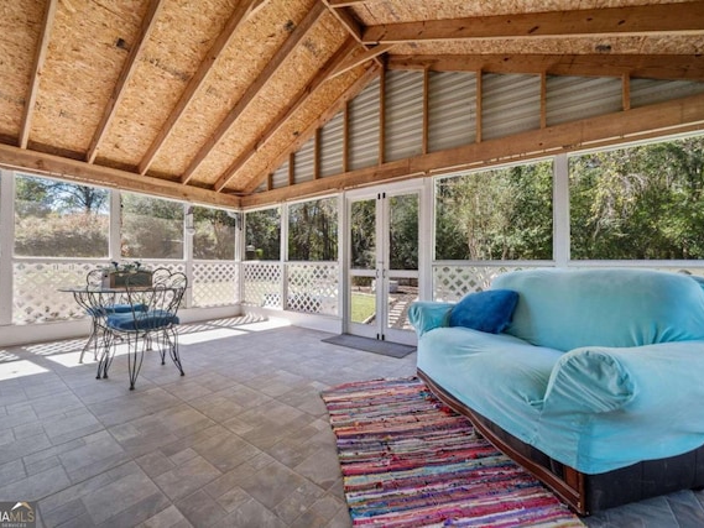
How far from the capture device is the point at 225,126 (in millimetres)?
4606

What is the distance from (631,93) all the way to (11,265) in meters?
7.28

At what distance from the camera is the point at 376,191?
4.70 meters

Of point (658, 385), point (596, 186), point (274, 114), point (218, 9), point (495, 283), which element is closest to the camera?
point (658, 385)

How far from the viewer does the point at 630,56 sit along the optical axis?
2909 mm

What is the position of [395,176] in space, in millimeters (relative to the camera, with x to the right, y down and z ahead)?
(598, -1224, 4424)

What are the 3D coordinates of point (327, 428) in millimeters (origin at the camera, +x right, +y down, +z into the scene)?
(-161, 1056, 2050)

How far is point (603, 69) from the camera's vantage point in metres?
3.05

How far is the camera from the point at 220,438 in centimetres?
194

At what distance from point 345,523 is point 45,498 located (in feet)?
4.37

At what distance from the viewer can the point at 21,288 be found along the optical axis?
427cm

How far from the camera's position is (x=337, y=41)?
4.11 meters

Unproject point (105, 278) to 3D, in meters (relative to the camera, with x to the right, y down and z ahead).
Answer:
(-2.36, 0.14, 3.05)

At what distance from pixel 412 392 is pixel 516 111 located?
323cm

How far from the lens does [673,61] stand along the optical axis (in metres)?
2.75

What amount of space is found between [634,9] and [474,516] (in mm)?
3594

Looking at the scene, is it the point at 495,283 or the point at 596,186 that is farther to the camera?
the point at 596,186

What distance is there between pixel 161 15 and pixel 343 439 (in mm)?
4187

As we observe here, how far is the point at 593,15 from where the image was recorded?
2568 millimetres

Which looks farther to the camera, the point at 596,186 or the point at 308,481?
the point at 596,186

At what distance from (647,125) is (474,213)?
2.05 m

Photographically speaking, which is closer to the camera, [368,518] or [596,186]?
[368,518]

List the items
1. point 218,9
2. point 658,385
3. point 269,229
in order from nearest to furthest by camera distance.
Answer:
point 658,385, point 218,9, point 269,229
